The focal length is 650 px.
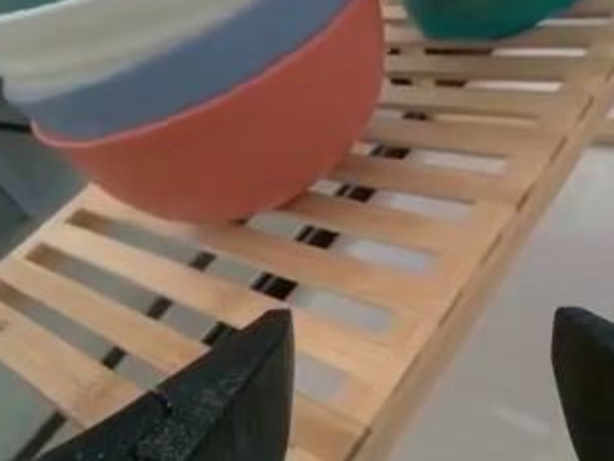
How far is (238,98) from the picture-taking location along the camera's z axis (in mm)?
211

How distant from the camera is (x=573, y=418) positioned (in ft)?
0.312

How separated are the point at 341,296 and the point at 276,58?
8.7cm

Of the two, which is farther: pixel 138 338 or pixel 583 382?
pixel 138 338

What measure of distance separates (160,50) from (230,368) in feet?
0.465

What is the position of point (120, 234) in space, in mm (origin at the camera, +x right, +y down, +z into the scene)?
(-99, 2, 356)

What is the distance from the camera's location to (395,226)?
0.821 feet

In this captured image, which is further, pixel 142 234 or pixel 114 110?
pixel 142 234

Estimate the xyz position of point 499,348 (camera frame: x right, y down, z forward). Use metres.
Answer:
(0.126, 0.077, 0.412)

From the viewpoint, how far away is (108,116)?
8.34 inches

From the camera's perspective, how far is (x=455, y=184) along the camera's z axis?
25.3 centimetres

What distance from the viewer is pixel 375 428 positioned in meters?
0.190

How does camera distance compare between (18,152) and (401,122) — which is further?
(18,152)

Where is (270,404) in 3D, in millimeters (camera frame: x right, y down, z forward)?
(-5, 24, 89)

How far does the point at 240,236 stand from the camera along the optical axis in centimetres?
29.1

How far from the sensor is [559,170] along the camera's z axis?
249 mm

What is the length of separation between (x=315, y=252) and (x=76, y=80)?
0.354 feet

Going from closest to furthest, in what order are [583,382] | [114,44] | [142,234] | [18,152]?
[583,382], [114,44], [142,234], [18,152]

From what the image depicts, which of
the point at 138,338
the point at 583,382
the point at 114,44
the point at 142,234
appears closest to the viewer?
the point at 583,382

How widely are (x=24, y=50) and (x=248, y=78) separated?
2.67 inches

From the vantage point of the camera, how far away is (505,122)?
0.902 ft

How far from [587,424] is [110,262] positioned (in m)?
0.266

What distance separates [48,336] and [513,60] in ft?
0.835
